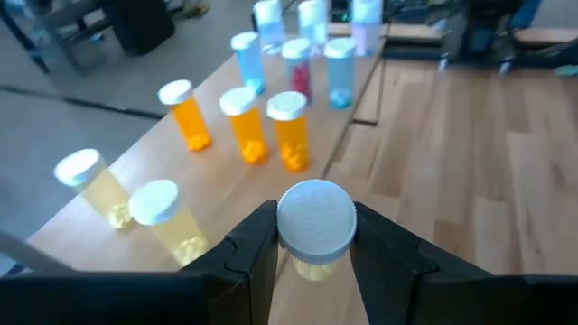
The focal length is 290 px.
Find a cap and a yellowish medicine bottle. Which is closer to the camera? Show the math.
Cap: pixel (316, 208), depth ≈ 9.3 cm
Yellowish medicine bottle: pixel (237, 99), depth ≈ 22.1 cm
Compare the depths: 9.3 < 22.1
Closer: cap
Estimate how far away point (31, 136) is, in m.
2.141
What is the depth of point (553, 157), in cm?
40.0
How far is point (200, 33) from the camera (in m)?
3.177
